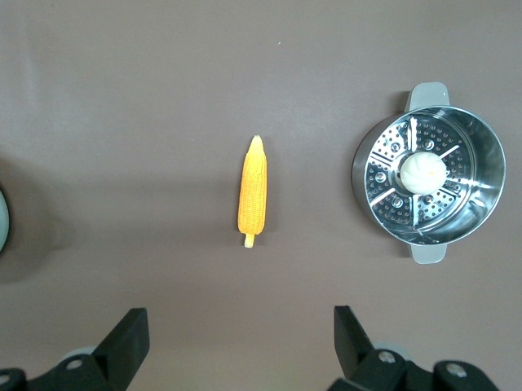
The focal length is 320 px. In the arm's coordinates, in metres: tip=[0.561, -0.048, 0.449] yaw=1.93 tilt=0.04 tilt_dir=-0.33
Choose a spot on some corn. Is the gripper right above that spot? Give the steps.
Corn: pixel (253, 195)
Where the gripper would land: (261, 196)
Offset right in the image ≈ -0.014 m
Offset up in the image ≈ 0.001 m
Image right, in the arm's axes = (cos(yaw), sin(yaw)) = (cos(1.93), sin(1.93)) = (-0.352, 0.936)
Image up, in the arm's axes = (-sin(yaw), cos(yaw)) = (-0.936, -0.352)
Move = offset right × image right + offset up × image up = -0.014 × (-0.352, 0.936) + 0.001 × (-0.936, -0.352) = (0.004, -0.013) m
Goal = tip + move = (0.561, -0.048) + (0.004, -0.013) = (0.565, -0.061) m
Distance to move = √(0.004² + (-0.013)²) = 0.014 m
Lined up (within 0.02 m)? 0.014 < 0.02, so yes
